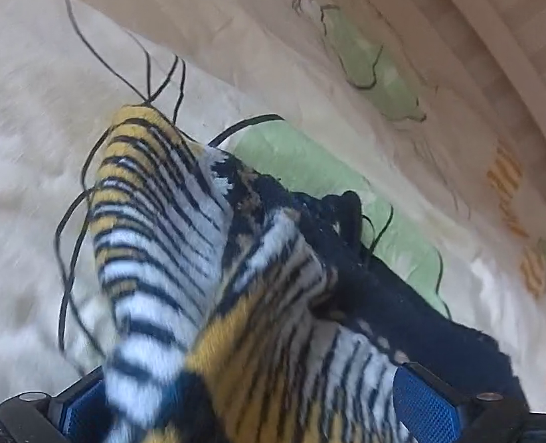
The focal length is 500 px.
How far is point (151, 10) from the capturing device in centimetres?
27.7

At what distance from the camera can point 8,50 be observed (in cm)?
16.7

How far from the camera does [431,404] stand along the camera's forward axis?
113 millimetres

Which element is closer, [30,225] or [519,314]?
[30,225]

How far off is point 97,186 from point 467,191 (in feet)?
1.983

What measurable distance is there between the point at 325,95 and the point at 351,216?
142mm

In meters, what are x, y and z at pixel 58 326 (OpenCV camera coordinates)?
(-0.062, 0.030, 0.131)

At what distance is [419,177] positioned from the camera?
533mm

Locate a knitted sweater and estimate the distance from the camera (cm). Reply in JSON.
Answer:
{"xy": [163, 212], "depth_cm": 16.8}

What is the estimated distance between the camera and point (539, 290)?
0.741m

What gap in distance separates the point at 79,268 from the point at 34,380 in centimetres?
4.3

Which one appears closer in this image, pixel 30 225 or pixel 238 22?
pixel 30 225

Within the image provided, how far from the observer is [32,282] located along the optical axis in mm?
132

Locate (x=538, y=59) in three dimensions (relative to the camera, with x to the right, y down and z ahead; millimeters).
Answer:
(605, -382, 977)

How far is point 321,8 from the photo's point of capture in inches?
24.92

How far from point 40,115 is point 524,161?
3.855 ft

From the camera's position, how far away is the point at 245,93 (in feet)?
1.006

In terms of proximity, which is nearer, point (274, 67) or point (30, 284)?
point (30, 284)
